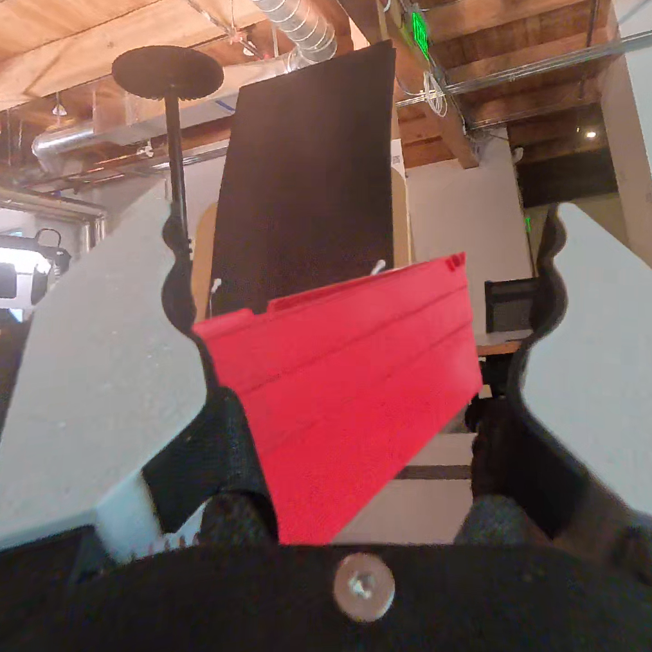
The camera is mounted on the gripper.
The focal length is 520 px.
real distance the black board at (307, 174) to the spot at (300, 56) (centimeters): 310.6
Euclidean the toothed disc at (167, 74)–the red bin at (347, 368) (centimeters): 199.7
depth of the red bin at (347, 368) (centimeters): 24.6
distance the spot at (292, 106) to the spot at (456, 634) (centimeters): 81.8
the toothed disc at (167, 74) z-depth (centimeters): 186.9
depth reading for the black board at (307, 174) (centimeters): 72.4
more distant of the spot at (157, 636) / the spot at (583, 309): spot at (583, 309)
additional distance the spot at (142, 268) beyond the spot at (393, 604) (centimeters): 4.5
